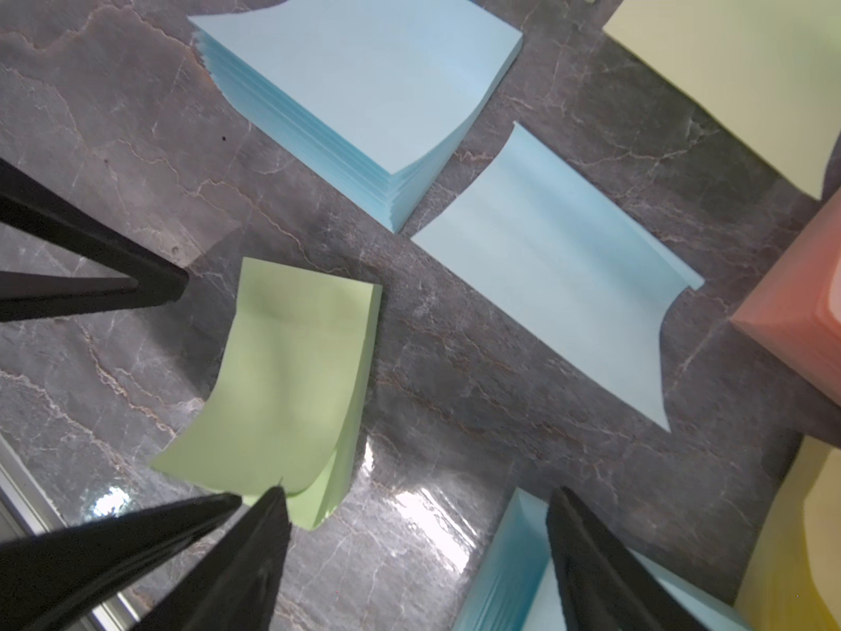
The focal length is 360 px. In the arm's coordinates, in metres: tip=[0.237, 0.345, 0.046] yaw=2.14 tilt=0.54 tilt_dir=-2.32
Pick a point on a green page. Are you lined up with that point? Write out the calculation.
Green page: pixel (776, 64)
Going straight down, the gripper lands at: (432, 457)
Gap right in the image ≈ 0.114 m
Gap up in the image ≈ 0.129 m
Image right, in the arm's axes = (cos(yaw), sin(yaw)) = (cos(2.14), sin(2.14)) = (-0.539, 0.842)
Image up, in the arm's axes = (-sin(yaw), cos(yaw)) = (-0.842, -0.539)
Move = gap right · image right + gap up · image up = 0.114 · (-0.539, 0.842) + 0.129 · (-0.842, -0.539) = (-0.170, 0.026) m
Target = tip + move = (0.237, 0.345) + (-0.170, 0.026) = (0.067, 0.371) m
Distance to move = √((-0.170)² + 0.026²) = 0.172 m
Lined up (within 0.02 m)? 0.172 ≥ 0.02, so no
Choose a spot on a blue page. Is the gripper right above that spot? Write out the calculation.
Blue page: pixel (534, 237)
Going straight down, the gripper lands at: (432, 457)
Gap right in the image ≈ 0.037 m
Gap up in the image ≈ 0.076 m
Image right, in the arm's axes = (cos(yaw), sin(yaw)) = (cos(2.14), sin(2.14)) = (-0.539, 0.842)
Image up, in the arm's axes = (-sin(yaw), cos(yaw)) = (-0.842, -0.539)
Move = gap right · image right + gap up · image up = 0.037 · (-0.539, 0.842) + 0.076 · (-0.842, -0.539) = (-0.084, -0.010) m
Target = tip + move = (0.237, 0.345) + (-0.084, -0.010) = (0.153, 0.335) m
Distance to move = √((-0.084)² + (-0.010)²) = 0.085 m
Lined up (within 0.02 m)? 0.085 ≥ 0.02, so no
